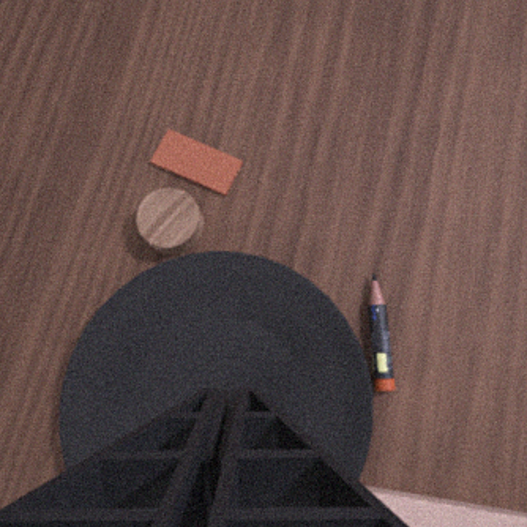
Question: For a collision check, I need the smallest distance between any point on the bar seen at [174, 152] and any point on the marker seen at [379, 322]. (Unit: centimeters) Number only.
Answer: 14.2

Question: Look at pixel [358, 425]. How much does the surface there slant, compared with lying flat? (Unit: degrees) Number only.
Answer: 18

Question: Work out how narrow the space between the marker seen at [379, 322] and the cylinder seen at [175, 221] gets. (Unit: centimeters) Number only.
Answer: 14.7

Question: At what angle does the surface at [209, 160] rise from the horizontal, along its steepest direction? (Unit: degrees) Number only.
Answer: 0

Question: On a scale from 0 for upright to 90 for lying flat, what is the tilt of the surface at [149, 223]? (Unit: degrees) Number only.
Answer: 90

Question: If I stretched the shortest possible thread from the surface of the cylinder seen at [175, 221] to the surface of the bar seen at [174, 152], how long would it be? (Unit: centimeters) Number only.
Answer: 1.7

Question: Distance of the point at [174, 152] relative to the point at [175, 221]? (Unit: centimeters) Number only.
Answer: 7.4

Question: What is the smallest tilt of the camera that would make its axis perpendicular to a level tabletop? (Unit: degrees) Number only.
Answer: 13

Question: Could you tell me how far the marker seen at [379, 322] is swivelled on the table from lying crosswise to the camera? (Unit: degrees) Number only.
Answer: 87

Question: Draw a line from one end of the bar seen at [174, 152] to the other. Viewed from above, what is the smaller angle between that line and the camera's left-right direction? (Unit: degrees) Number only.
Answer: 25

